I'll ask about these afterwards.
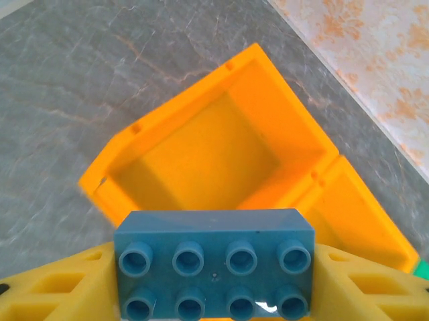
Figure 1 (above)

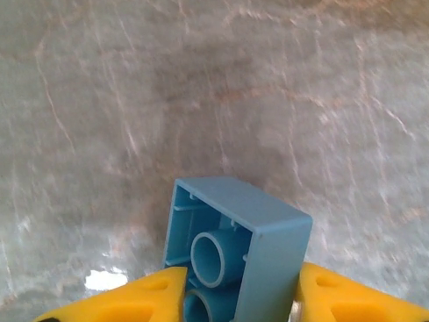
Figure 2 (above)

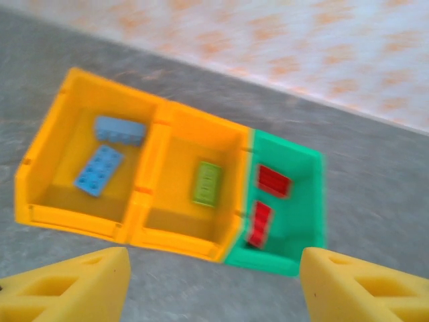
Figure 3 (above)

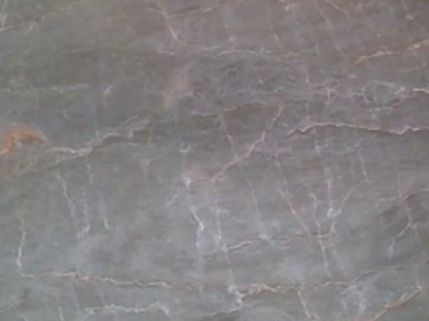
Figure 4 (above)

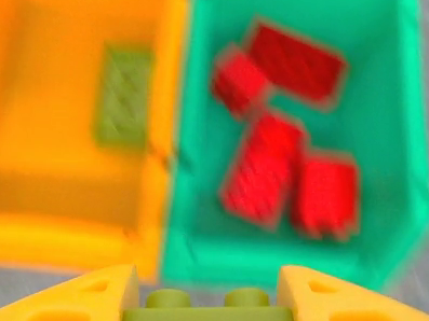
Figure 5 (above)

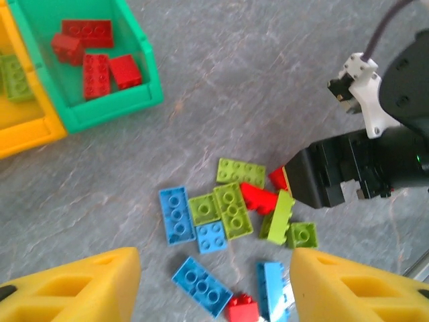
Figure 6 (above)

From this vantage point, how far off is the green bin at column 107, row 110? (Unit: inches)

12.3in.

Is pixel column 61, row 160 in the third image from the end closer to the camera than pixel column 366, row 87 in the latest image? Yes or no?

No.

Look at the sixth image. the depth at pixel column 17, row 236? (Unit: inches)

11.5in.

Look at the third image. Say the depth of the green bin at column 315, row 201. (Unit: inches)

14.6in.

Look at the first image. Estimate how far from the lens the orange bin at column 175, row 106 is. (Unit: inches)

7.5in.

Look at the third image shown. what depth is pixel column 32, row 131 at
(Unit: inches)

13.6in.

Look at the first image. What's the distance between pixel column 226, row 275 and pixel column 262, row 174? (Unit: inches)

8.3in.

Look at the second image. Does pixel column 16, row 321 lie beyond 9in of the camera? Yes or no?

No.

